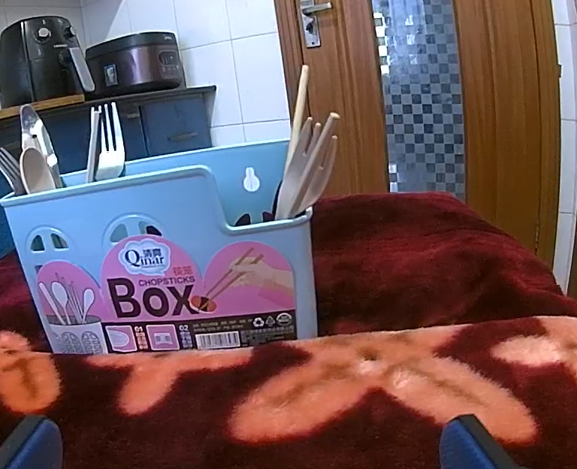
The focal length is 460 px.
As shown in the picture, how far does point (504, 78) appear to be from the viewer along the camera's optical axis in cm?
123.4

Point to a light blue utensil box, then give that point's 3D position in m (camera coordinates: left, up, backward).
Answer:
(165, 246), at (0.067, -0.006, -0.248)

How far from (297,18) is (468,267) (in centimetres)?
127.2

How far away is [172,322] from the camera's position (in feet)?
0.864

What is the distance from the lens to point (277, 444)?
0.181m

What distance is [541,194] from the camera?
51.11 inches

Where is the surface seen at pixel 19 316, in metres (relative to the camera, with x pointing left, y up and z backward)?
(0.233, -0.067, -0.347)

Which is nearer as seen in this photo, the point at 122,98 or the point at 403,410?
the point at 403,410

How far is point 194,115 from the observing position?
1462mm

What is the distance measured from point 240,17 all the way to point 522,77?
0.919 metres

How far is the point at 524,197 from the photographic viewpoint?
4.334 feet

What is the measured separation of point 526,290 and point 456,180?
46.86 inches

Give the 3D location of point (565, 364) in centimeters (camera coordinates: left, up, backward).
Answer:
(-14.8, -6.3, -20.5)

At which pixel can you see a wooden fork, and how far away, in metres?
(308, 171), 0.232 metres

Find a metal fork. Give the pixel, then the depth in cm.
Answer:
(4, 167), 27.0 cm

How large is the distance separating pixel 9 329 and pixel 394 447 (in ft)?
1.077

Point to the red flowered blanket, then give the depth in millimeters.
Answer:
(397,291), 322 millimeters

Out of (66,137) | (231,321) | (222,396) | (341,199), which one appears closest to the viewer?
(222,396)

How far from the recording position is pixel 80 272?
0.255 meters

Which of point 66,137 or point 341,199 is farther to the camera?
point 66,137

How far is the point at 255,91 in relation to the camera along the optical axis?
4.929 feet
